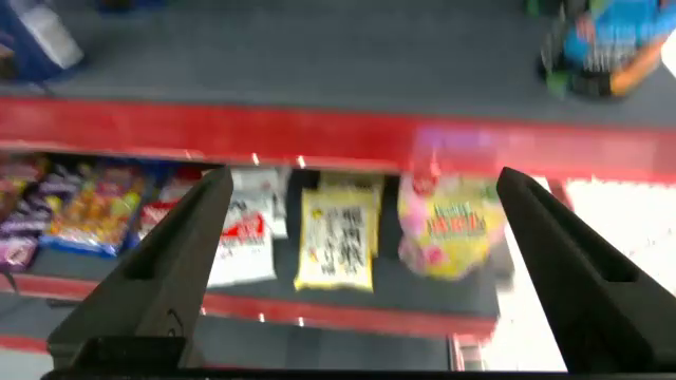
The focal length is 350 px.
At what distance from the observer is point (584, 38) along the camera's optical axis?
0.676 ft

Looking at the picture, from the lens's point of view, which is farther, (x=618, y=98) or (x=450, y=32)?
(x=450, y=32)

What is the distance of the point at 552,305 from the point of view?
9.2cm

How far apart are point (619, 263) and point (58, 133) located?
1.166 ft

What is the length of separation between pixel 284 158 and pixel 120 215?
0.557 metres

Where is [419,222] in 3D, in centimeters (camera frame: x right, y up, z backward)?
(12.3, -4.6, -51.0)

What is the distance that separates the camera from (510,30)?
29.2cm

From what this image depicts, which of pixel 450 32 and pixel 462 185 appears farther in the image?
pixel 462 185

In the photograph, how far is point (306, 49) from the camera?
0.941ft

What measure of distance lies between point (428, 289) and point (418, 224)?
142 mm

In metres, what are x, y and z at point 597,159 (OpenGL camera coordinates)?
(0.175, 0.021, -0.230)

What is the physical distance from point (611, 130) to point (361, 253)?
17.08 inches

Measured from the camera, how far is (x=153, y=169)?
72.7cm

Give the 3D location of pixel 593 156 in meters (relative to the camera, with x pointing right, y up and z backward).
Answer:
(0.171, 0.023, -0.229)

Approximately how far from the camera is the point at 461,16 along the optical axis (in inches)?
12.19

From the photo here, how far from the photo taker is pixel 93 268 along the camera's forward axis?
0.625 m

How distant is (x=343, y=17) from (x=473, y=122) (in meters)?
0.168

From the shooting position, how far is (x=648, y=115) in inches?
8.69

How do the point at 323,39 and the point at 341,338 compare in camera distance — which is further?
the point at 341,338

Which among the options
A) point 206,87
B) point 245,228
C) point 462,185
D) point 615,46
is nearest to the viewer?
point 615,46

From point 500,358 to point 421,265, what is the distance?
1.699ft

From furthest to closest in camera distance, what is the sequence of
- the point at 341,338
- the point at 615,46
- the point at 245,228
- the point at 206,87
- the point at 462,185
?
the point at 341,338, the point at 245,228, the point at 462,185, the point at 206,87, the point at 615,46

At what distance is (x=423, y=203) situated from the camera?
19.44 inches
